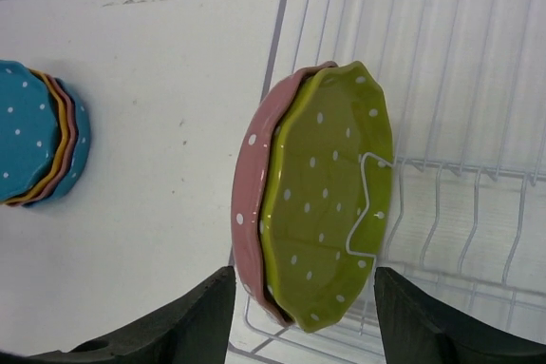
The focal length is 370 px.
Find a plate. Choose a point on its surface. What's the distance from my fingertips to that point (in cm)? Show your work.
Where the fingertips would meet: pixel (303, 276), depth ≈ 14.9 cm
Plate: pixel (334, 124), depth ≈ 25.1 cm
Forward = object depth − fingertip depth = 25.1 − 14.9 = 10.2 cm
Right of the fingertips ≈ 2.0 cm
Down from the fingertips ≈ -8.6 cm
Distance = √(forward² + right² + down²) = √(10.2² + 2.0² + (-8.6)²) = 13.5 cm
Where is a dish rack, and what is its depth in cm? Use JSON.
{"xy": [488, 72], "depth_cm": 34.5}
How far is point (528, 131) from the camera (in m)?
0.329
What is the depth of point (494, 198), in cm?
33.6
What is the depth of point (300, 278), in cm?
26.0
